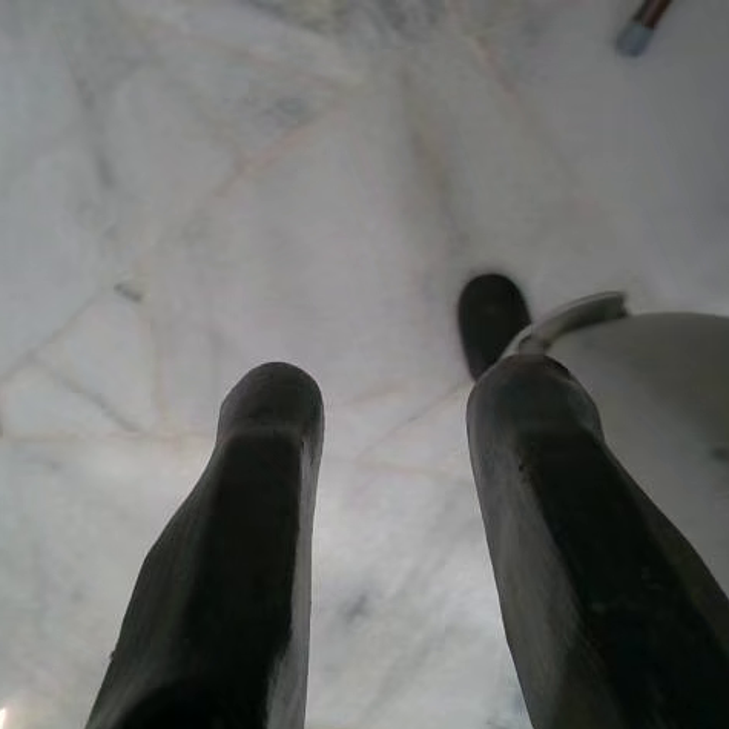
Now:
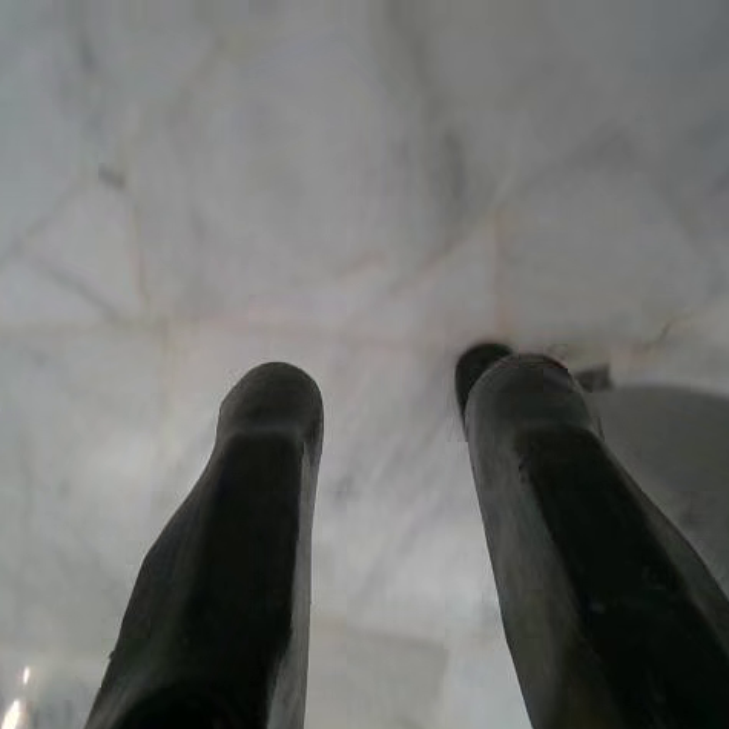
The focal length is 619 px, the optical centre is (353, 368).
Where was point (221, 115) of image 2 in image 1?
[240, 237]
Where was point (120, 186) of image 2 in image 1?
[137, 299]
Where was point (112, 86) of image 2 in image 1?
[129, 201]
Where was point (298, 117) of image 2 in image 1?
[319, 243]
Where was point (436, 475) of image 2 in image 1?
[450, 596]
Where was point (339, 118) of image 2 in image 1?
[361, 246]
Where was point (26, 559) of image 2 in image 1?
[39, 659]
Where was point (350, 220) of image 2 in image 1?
[370, 347]
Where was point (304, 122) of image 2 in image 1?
[325, 248]
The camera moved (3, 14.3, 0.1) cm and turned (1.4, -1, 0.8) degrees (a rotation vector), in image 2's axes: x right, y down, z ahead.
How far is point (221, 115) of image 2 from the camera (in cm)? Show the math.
Same point in image 1: (240, 237)
Lens distortion: small
Corrected for the turn = (240, 237) rotated by (-1.4, 1, -0.8) degrees = (250, 255)
Parallax in y = 255 - 115 = 140 px
Pixels from centre = 255 - 368 = -113 px
Depth = (focal length * move down - pixels from centre * move ahead) / parallax = (619 * 14.3 - (-113) * 0.1) / 140 = (8851.7 - (-11.3)) / 140 = 8863 / 140 = 63.3 cm
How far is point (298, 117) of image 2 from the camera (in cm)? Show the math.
Same point in image 1: (319, 243)
Lens distortion: small
Corrected for the turn = (319, 243) rotated by (-1.4, 1, -0.8) degrees = (328, 259)
Parallax in y = 259 - 117 = 142 px
Pixels from centre = 259 - 368 = -109 px
Depth = (focal length * move down - pixels from centre * move ahead) / parallax = (619 * 14.3 - (-109) * 0.1) / 142 = (8851.7 - (-10.9)) / 142 = 8862.6 / 142 = 62.4 cm
